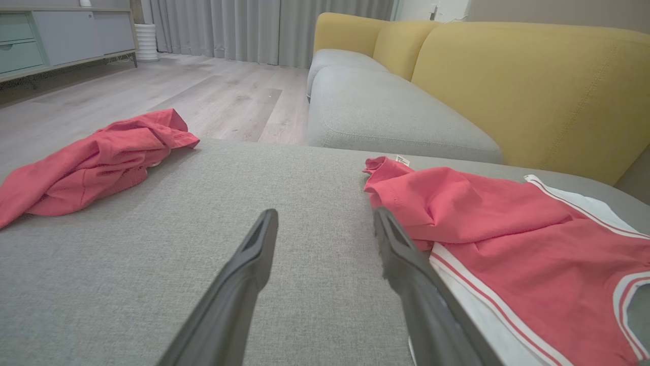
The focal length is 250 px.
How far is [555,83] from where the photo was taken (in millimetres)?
623

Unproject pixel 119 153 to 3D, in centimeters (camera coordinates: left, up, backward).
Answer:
(22.5, 4.5, -26.4)

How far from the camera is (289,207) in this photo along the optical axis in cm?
29.1

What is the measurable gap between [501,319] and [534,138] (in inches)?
27.32

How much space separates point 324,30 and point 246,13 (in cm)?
132.3

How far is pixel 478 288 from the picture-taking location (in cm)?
21.7

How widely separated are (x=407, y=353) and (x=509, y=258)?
0.442 ft

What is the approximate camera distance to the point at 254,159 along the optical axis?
39.0 centimetres

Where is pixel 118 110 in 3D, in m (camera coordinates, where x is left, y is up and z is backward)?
(1.261, 0.512, -1.468)

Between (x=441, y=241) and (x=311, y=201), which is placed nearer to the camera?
(x=441, y=241)

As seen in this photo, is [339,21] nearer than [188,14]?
Yes

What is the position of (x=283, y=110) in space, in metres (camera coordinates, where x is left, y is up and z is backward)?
(0.303, 0.615, -1.819)

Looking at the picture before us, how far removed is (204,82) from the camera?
223.1 centimetres

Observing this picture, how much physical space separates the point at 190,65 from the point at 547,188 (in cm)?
335.6

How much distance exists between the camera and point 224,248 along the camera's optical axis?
233 millimetres

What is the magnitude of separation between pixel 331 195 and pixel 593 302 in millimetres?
282

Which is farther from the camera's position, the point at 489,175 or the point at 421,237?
the point at 489,175

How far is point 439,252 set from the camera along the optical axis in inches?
9.20

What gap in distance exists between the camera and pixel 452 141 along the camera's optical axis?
697 millimetres

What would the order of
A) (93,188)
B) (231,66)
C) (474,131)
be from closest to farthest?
(93,188) → (474,131) → (231,66)

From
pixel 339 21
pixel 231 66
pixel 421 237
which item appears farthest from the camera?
pixel 231 66

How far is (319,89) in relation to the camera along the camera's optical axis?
41.55 inches

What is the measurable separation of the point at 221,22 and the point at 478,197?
3983 mm
